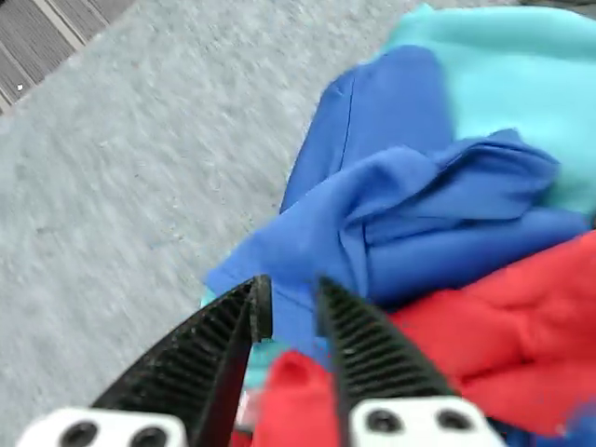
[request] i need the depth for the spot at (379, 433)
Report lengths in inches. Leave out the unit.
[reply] 2.8
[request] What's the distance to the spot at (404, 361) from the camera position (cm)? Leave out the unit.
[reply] 9.0
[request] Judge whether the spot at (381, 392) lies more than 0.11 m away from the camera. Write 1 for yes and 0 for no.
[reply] 0
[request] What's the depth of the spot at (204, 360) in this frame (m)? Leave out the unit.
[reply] 0.093
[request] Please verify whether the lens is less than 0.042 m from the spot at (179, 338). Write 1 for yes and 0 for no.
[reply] 0
